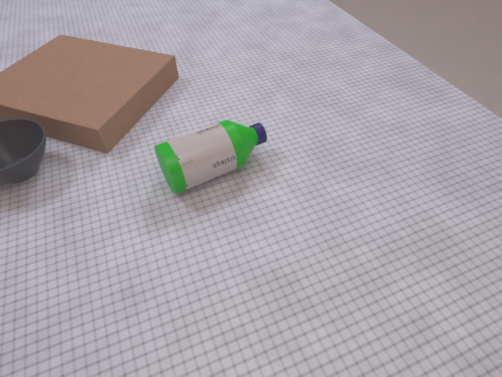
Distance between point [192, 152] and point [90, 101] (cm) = 22.1
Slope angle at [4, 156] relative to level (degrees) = 54
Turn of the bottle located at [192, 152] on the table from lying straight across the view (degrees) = 30
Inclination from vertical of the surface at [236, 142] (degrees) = 44
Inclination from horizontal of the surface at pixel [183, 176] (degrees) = 73
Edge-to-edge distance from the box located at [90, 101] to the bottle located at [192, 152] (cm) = 9.5
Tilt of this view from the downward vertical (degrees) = 41
